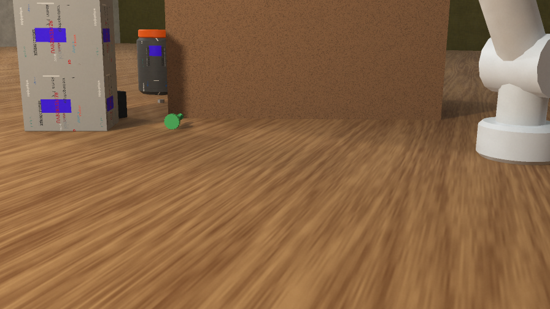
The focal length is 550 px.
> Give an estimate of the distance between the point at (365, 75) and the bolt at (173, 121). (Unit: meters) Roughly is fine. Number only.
0.27
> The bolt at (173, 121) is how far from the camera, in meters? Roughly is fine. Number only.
0.67
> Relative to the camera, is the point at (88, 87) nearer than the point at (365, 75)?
Yes
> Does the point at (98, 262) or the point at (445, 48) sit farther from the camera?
point at (445, 48)
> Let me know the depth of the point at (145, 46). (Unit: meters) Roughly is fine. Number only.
1.01
